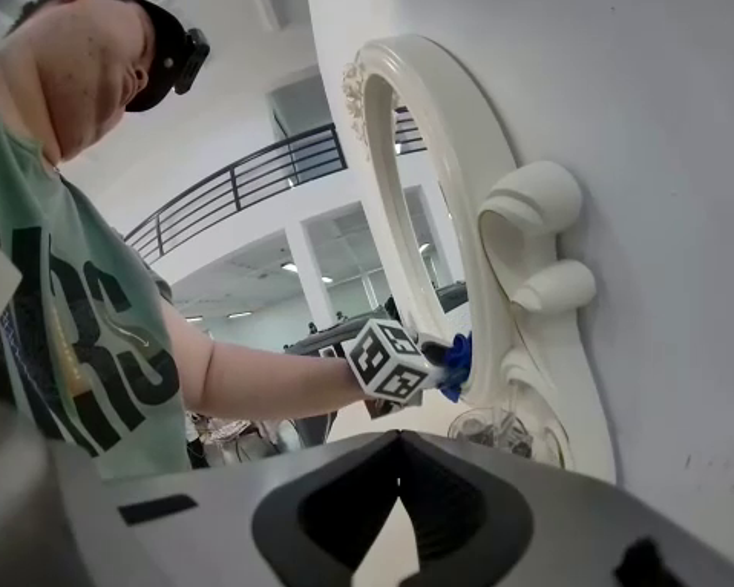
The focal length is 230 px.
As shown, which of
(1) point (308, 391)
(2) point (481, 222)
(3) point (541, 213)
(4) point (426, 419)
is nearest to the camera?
(3) point (541, 213)

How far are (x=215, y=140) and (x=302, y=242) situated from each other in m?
2.57

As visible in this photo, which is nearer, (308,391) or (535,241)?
(535,241)

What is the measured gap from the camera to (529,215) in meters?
0.10

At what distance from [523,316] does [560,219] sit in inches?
2.64

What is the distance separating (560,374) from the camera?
118 millimetres

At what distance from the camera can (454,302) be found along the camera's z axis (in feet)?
3.61

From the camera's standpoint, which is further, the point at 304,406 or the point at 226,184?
the point at 226,184

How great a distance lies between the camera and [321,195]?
9.642 ft

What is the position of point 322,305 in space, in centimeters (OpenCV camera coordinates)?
(-55.8, 15.0, 290.5)

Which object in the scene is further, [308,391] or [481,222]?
[308,391]

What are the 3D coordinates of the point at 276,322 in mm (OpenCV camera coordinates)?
(-1996, 615, 4981)

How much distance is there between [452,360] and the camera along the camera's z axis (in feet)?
1.04

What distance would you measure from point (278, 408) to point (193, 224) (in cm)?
408.2

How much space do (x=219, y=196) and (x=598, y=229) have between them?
4.14 metres

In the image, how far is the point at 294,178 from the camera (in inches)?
124.06

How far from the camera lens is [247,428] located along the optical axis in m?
2.10

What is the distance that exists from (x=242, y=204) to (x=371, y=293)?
258.9 centimetres

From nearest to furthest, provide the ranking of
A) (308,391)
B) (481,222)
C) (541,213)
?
(541,213)
(481,222)
(308,391)

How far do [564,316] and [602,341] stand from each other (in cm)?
3.1

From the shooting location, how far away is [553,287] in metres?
0.11

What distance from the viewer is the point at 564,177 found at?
0.09 m

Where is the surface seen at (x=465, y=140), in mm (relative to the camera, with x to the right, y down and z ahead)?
(67, -112, 144)
